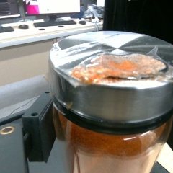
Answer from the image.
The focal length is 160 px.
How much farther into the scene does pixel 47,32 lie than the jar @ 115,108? 1.433m
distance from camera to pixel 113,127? 0.064m
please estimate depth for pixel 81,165 0.080m
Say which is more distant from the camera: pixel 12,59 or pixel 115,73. pixel 12,59
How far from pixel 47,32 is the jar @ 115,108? 1.571m
